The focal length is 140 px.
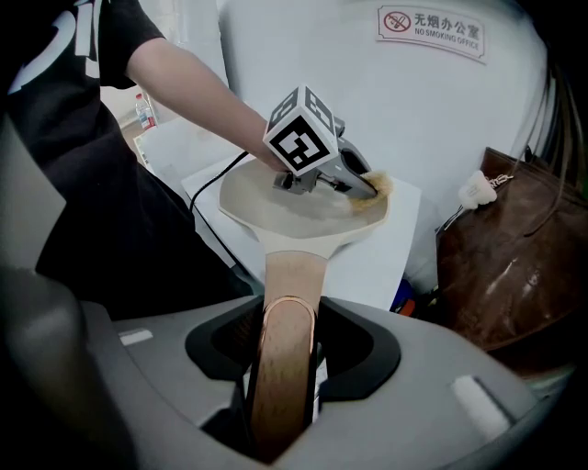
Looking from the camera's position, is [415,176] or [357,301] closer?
[357,301]

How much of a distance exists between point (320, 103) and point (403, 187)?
11.89 inches

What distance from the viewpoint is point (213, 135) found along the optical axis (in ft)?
1.647

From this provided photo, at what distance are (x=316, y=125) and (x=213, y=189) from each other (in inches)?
14.61

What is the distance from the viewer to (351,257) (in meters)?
0.194

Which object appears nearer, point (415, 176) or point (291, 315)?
point (291, 315)

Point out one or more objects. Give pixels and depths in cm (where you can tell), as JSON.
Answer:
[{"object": "scrubber", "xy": [374, 189], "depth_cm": 21.0}, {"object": "pan bowl", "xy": [275, 207]}]

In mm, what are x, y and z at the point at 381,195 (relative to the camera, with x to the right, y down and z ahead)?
(149, -60, 210)

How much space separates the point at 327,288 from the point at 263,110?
2.415 feet

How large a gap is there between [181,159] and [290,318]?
0.720 meters

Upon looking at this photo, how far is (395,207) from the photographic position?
25.0cm

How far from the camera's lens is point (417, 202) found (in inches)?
10.08

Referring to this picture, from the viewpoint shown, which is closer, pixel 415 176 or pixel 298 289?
pixel 298 289

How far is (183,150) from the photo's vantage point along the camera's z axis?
1.471ft

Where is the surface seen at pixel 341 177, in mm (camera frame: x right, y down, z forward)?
(66, -75, 181)

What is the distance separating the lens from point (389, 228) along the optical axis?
0.719 feet

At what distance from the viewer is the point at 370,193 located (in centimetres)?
20.6

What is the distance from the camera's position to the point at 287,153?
15.5cm
